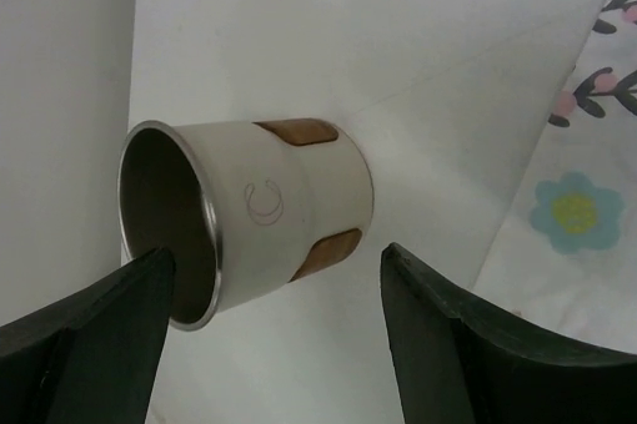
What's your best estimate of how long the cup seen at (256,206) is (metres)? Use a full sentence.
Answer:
Along its longest axis, the cup seen at (256,206) measures 0.103 m.
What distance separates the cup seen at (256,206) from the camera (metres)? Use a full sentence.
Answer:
From the lens, the cup seen at (256,206) is about 0.162 m away.
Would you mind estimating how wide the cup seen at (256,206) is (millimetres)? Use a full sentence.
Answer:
The real-world width of the cup seen at (256,206) is close to 65 mm.
